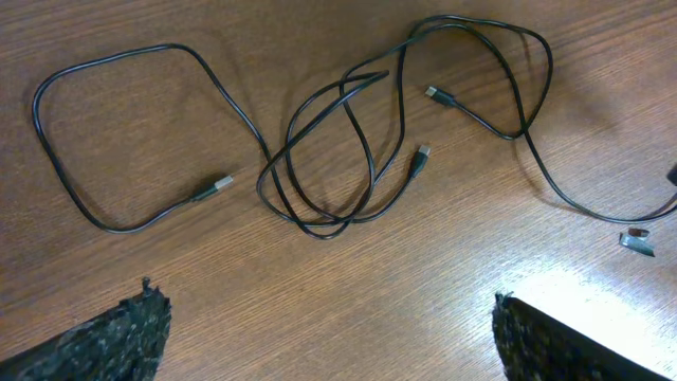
Prompt: How far forward of the tool tip is the small plug at (419,160), along the tool axis?
Response: Approx. 19.0 cm.

Prompt: I need to center on the small plug at (419,160). Shift left or right?
Response: Right.

